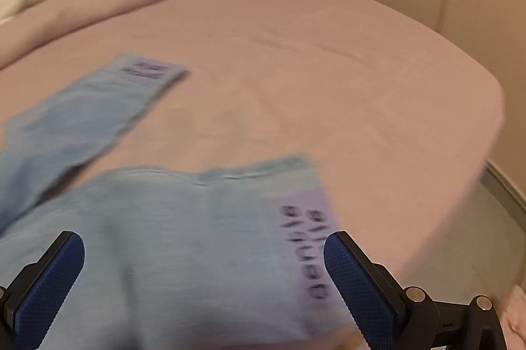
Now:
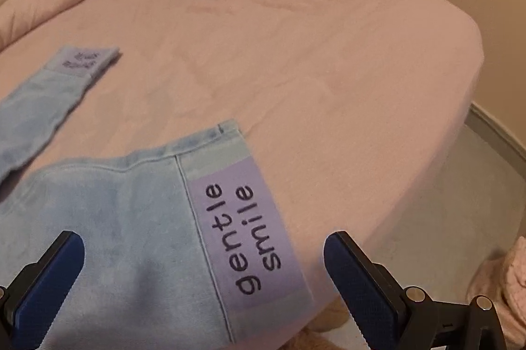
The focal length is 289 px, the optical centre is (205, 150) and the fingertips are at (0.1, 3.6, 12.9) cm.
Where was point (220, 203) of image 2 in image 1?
[295, 222]
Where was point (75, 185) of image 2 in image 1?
[151, 191]
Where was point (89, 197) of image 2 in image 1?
[167, 204]
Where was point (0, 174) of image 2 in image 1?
[61, 168]
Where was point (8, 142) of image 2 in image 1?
[68, 138]
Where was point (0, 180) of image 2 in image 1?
[61, 174]
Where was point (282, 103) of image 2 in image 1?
[345, 143]
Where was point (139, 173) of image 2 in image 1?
[219, 188]
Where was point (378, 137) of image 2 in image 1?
[419, 182]
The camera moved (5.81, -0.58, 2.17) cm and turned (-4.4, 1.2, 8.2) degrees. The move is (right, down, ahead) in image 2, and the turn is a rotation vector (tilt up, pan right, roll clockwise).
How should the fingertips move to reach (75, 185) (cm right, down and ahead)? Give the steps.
In image 1: (151, 191)
Lens distortion: too large to triangulate
Depth ≈ 20.7 cm
Right of the camera ≈ -10.0 cm
Down from the camera ≈ 2.7 cm
Offset = (right, down, depth) - fingertips = (-10.0, 2.7, 20.7) - (0.1, 3.6, 12.9) = (-10.1, -0.9, 7.8) cm
Between the fingers? no
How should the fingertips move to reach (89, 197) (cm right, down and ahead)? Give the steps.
In image 1: (167, 204)
Lens distortion: too large to triangulate
Depth ≈ 20.3 cm
Right of the camera ≈ -8.7 cm
Down from the camera ≈ 3.6 cm
Offset = (right, down, depth) - fingertips = (-8.7, 3.6, 20.3) - (0.1, 3.6, 12.9) = (-8.8, 0.0, 7.4) cm
Between the fingers? no
